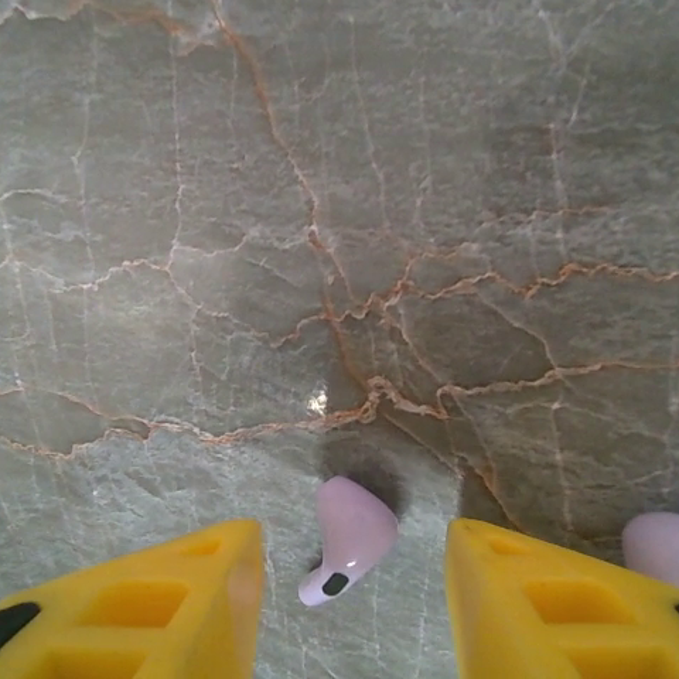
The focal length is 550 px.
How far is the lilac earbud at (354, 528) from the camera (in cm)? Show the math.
True size ≈ 1.9 cm
Opposite edges: (342, 593), (362, 486)
Apparent size = √((362 − 342)² + (593 − 486)²) = 109 px
Depth = focal length × true size / apparent size = 550 × 1.9 / 109 = 9.6 cm
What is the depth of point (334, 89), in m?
0.084
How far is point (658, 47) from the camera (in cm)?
6.9
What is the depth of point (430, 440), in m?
0.096
